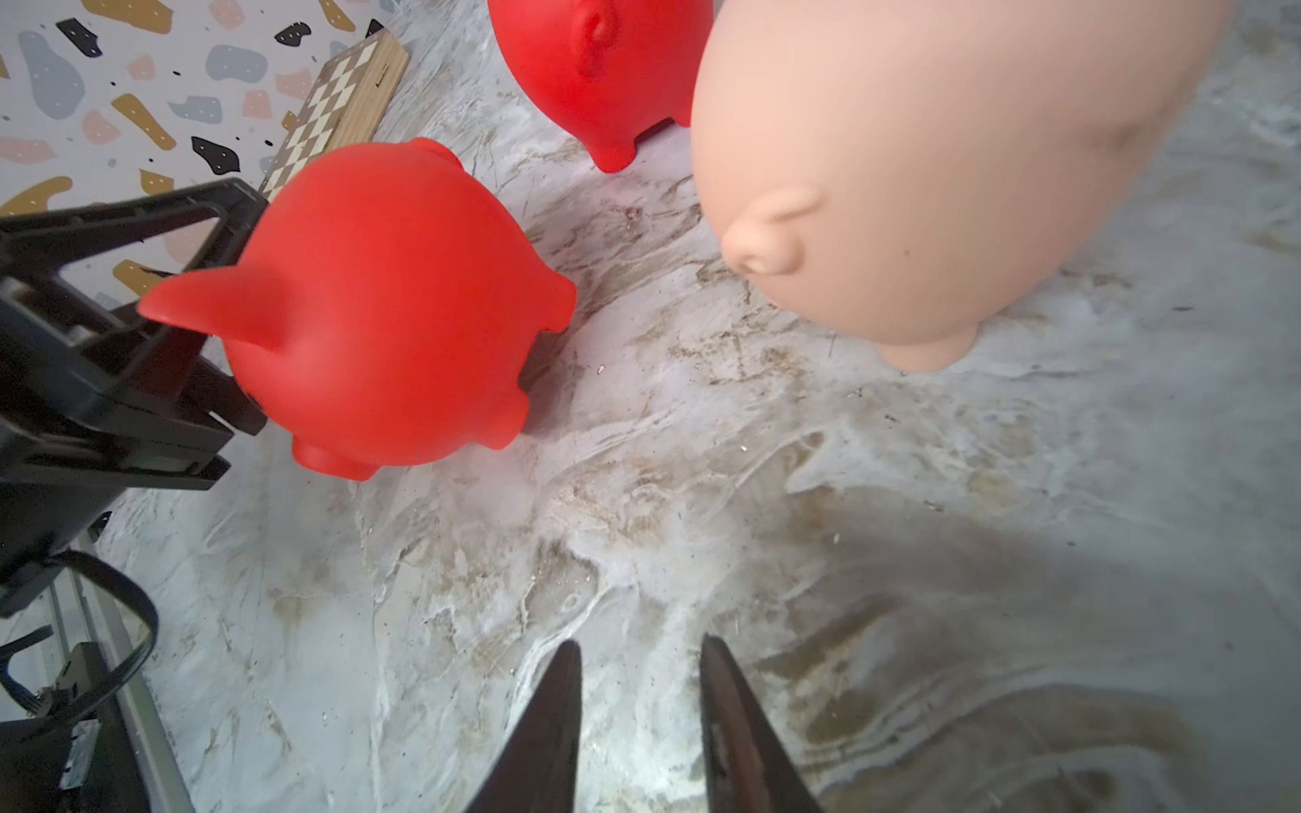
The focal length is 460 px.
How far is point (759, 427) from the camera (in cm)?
16.2
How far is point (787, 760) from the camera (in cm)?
6.5
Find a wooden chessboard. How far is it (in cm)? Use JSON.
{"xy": [345, 106], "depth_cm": 42.7}
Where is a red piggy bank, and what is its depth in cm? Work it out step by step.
Position in the image: (390, 295)
Edges: (274, 420), (499, 203)
Size in pixels = √((499 − 274)² + (420 − 203)²) = 313 px
Real size ≈ 9.8 cm
Distance from the camera = focal length × real size / size in pixels = 460 × 9.8 / 313 = 14.4 cm
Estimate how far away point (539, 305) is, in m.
0.175
